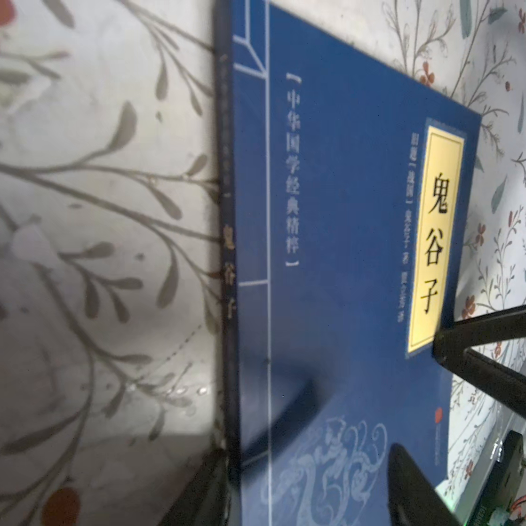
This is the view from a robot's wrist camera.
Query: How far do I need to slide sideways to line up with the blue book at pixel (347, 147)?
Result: right: 14 mm
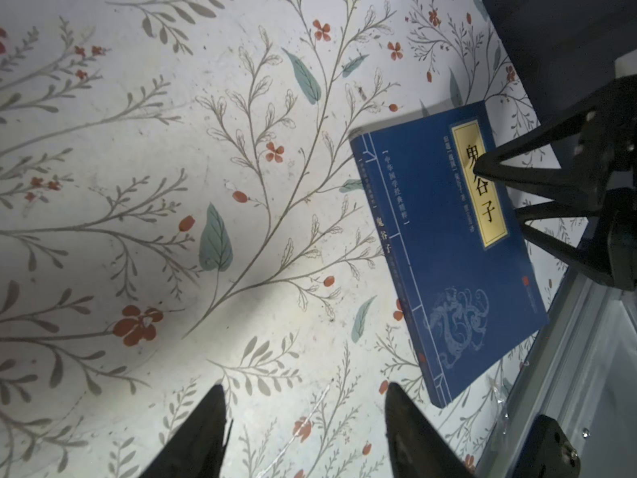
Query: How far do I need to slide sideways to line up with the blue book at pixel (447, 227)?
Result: right: 106 mm
